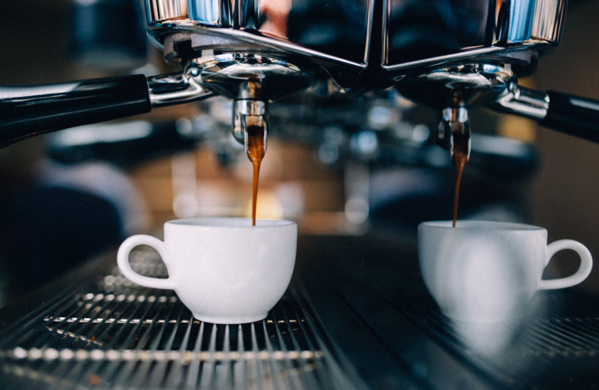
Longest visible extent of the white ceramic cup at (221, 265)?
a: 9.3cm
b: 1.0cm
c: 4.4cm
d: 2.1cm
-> a
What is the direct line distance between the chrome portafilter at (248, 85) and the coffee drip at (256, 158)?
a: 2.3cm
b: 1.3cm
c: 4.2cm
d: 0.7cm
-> c
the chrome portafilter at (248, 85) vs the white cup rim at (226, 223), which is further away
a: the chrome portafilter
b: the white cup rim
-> b
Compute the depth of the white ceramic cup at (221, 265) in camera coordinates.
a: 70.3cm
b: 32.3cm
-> b
